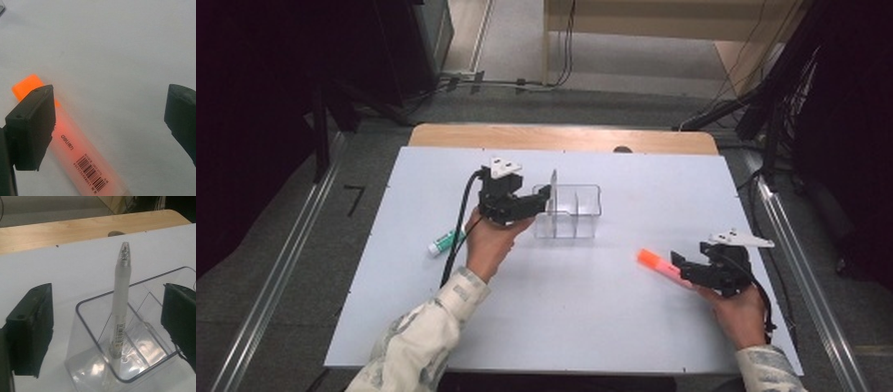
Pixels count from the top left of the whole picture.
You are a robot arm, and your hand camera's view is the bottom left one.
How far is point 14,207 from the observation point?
1562mm

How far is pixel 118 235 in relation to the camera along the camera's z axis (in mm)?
432

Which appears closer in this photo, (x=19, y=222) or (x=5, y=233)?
(x=5, y=233)

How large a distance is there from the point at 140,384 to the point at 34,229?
13.12 inches

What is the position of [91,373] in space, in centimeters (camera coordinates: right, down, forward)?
(-0.6, 6.6, 16.3)

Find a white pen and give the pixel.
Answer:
(119,309)

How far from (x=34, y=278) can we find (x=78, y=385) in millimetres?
158

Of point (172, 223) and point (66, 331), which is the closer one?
point (66, 331)

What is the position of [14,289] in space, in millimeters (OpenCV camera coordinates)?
(-112, -7, 260)

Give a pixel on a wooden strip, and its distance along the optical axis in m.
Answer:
(8, 236), 0.358 m

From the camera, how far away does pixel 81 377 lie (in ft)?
0.665

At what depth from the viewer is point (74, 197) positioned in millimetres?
1884

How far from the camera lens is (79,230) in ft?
1.368

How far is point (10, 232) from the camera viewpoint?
0.365 meters

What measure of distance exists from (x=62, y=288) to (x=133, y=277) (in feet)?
0.396

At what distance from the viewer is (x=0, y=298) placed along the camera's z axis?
0.808ft

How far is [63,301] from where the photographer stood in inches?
10.39

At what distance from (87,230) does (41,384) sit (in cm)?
32.1

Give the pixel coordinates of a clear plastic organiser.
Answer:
(149, 345)
